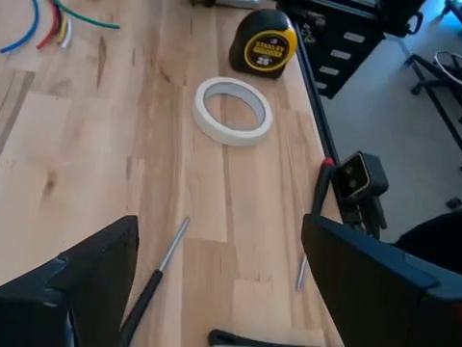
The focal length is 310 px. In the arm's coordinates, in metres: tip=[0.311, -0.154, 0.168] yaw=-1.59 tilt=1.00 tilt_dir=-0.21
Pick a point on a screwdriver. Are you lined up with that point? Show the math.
Screwdriver: pixel (133, 321)
Going straight down, the gripper lands at: (143, 323)
Error right in the image ≈ -0.009 m
Error up in the image ≈ 0.000 m
Image right, in the arm's axes = (cos(yaw), sin(yaw)) = (cos(-1.59), sin(-1.59)) = (-0.019, -1.000)
Image up, in the arm's axes = (-sin(yaw), cos(yaw)) = (1.000, -0.019)
Move = error right × image right + error up × image up = -0.009 × (-0.019, -1.000) + 0.000 × (1.000, -0.019) = (0.000, 0.009) m
Target = tip + move = (0.311, -0.154) + (0.000, 0.009) = (0.311, -0.145) m
Length of the move = √(0.000² + 0.009²) = 0.009 m
Lined up (within 0.02 m)? 0.009 < 0.02, so yes
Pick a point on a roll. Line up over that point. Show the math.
Roll: pixel (226, 86)
Going straight down, the gripper lands at: (143, 323)
Error right in the image ≈ 0.078 m
Error up in the image ≈ 0.283 m
Image right, in the arm's axes = (cos(yaw), sin(yaw)) = (cos(-1.59), sin(-1.59)) = (-0.019, -1.000)
Image up, in the arm's axes = (-sin(yaw), cos(yaw)) = (1.000, -0.019)
Move = error right × image right + error up × image up = 0.078 × (-0.019, -1.000) + 0.283 × (1.000, -0.019) = (0.282, -0.083) m
Target = tip + move = (0.311, -0.154) + (0.282, -0.083) = (0.593, -0.237) m
Length of the move = √(0.282² + (-0.083)²) = 0.294 m
Lined up to begin with (within 0.02 m)? 0.294 ≥ 0.02, so no
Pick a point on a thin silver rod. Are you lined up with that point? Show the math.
Thin silver rod: pixel (186, 221)
Going straight down, the gripper lands at: (143, 323)
Error right in the image ≈ 0.032 m
Error up in the image ≈ 0.092 m
Image right, in the arm's axes = (cos(yaw), sin(yaw)) = (cos(-1.59), sin(-1.59)) = (-0.019, -1.000)
Image up, in the arm's axes = (-sin(yaw), cos(yaw)) = (1.000, -0.019)
Move = error right × image right + error up × image up = 0.032 × (-0.019, -1.000) + 0.092 × (1.000, -0.019) = (0.091, -0.034) m
Target = tip + move = (0.311, -0.154) + (0.091, -0.034) = (0.402, -0.188) m
Length of the move = √(0.091² + (-0.034)²) = 0.097 m
Lined up (within 0.02 m)? 0.097 ≥ 0.02, so no
